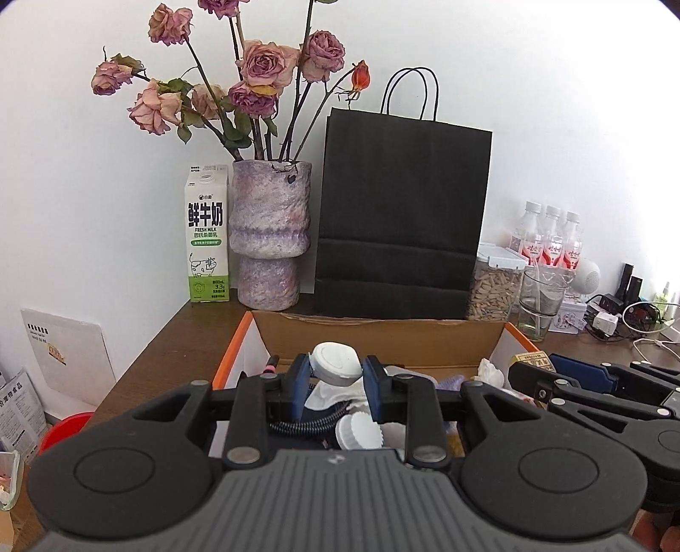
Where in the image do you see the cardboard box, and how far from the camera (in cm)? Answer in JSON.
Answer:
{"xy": [383, 336], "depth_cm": 37.1}

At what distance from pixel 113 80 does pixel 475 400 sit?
539 millimetres

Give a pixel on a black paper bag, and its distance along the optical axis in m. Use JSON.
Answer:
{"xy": [400, 221], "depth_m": 0.468}

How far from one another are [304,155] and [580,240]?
601 mm

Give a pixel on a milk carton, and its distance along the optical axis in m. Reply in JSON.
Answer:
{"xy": [207, 246], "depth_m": 0.492}

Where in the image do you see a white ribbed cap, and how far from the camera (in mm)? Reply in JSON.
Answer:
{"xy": [359, 431], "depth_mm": 226}

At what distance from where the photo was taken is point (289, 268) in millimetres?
513

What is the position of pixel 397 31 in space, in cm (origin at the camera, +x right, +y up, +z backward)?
(11.0, 46.8, -44.2)

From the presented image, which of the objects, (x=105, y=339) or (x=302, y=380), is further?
(x=105, y=339)

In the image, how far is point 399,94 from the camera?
19.08 inches

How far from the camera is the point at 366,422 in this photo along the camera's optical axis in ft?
0.78

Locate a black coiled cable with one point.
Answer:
(306, 425)

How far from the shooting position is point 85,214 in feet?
1.83

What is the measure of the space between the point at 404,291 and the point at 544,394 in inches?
14.33

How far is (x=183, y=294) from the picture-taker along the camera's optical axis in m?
0.63

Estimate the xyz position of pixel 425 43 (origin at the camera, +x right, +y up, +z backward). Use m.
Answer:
(0.163, 0.448, -0.450)

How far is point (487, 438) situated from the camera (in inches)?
2.38

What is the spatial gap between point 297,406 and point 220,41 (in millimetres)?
646

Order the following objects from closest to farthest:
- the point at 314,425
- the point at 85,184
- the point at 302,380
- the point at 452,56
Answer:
1. the point at 302,380
2. the point at 314,425
3. the point at 452,56
4. the point at 85,184

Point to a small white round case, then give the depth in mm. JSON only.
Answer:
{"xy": [336, 364], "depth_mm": 153}

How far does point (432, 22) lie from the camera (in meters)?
0.43

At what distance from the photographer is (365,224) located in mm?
470

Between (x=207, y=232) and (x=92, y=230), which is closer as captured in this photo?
(x=207, y=232)
